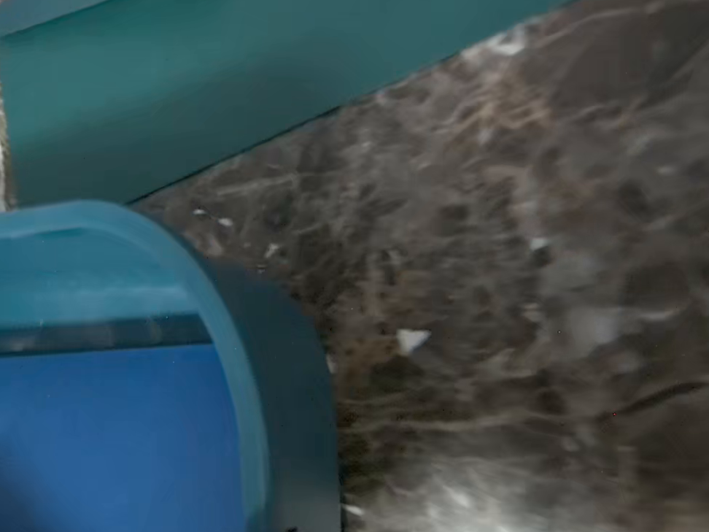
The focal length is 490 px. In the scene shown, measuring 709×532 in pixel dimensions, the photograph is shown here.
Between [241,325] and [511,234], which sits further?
[511,234]

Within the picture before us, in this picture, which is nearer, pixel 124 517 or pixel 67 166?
pixel 124 517

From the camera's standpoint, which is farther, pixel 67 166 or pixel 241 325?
pixel 67 166

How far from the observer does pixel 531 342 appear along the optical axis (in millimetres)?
131

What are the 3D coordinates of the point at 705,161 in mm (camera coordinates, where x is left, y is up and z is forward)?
(-72, 20, 121)

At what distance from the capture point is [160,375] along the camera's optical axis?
14.9cm

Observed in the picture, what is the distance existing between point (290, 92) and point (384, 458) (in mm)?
106

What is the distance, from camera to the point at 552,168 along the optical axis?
0.427 ft

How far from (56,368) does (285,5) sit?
0.14m

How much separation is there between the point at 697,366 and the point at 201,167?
143mm

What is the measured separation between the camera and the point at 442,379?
138 mm

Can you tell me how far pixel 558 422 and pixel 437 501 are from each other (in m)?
0.04

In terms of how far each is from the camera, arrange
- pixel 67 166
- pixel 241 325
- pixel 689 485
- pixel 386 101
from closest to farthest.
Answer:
pixel 241 325, pixel 689 485, pixel 386 101, pixel 67 166

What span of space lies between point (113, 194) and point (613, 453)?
0.17 meters

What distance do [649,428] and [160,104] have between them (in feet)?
0.56

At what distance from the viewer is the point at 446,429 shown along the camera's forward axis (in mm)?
138

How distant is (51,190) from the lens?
0.634 ft

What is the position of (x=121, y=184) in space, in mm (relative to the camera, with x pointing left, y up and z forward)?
(91, 30, 178)

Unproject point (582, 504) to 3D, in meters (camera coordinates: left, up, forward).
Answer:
(-0.052, -0.053, 0.127)

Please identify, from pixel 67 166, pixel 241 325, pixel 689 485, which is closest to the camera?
pixel 241 325

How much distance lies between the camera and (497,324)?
134 millimetres

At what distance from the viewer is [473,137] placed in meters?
0.14

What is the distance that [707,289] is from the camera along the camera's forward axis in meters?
0.12
